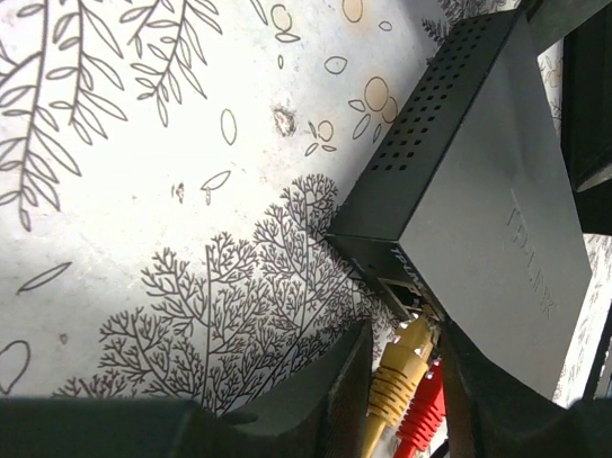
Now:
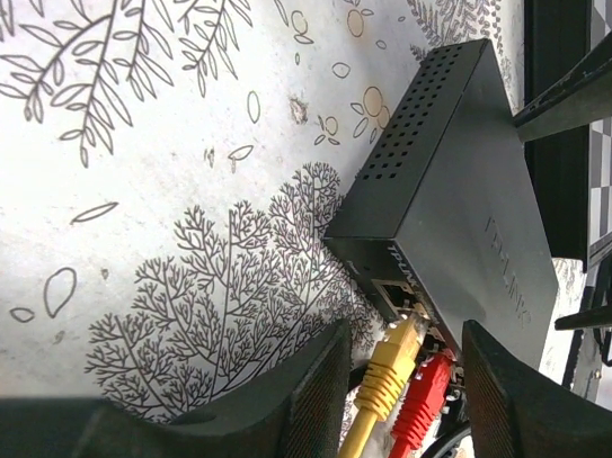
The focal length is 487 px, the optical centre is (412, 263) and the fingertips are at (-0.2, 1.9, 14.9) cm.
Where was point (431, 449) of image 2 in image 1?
[441, 449]
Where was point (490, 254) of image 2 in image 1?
[513, 248]
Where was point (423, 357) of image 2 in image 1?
[435, 355]
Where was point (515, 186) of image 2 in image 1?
[545, 170]
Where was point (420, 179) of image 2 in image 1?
[433, 172]
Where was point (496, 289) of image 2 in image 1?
[518, 284]
